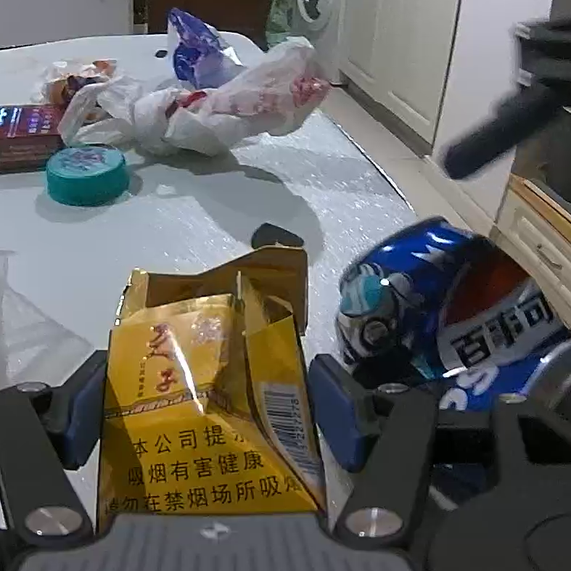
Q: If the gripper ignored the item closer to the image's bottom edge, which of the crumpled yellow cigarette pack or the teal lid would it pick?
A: the teal lid
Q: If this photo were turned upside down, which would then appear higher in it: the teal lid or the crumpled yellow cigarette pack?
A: the crumpled yellow cigarette pack
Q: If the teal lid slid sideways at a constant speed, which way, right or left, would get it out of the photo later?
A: right
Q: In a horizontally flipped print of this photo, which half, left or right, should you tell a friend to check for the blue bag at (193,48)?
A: right
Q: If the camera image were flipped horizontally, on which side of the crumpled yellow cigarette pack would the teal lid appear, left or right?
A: right
